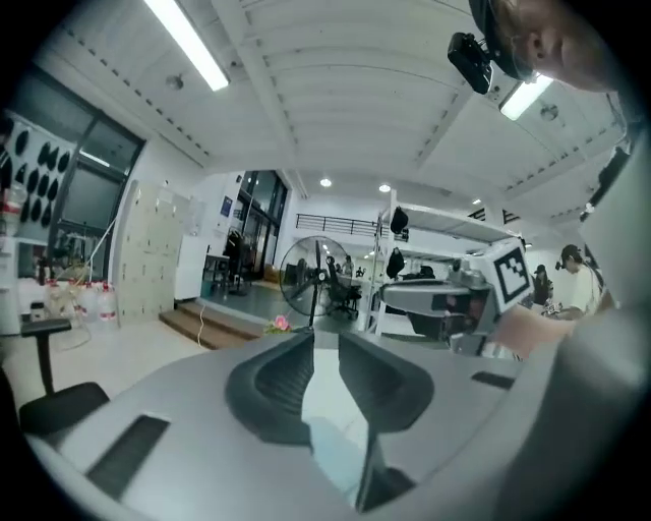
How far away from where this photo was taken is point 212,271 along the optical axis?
9.517 ft

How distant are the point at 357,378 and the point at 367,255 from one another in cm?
738.0

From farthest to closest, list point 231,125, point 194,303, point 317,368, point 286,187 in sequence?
point 286,187 → point 194,303 → point 231,125 → point 317,368

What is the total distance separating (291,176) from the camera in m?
6.177

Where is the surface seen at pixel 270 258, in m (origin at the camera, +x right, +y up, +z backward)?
(-2.360, -0.115, -6.412)

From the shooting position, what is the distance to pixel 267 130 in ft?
5.708

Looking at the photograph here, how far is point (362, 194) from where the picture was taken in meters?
6.942

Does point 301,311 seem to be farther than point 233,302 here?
No

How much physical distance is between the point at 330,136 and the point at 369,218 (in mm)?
5975

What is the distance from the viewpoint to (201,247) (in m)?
2.265

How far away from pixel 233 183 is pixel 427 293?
14.102 ft

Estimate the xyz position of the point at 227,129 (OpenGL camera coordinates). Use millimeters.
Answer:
(-1453, 1893, -1667)

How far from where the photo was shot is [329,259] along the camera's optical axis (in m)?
1.539

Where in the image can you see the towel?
(331, 448)

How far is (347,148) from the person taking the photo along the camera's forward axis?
1.986 meters

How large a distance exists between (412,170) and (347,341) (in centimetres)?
263.2

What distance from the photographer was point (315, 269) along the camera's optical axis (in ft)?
4.860

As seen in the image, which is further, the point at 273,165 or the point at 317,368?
the point at 273,165
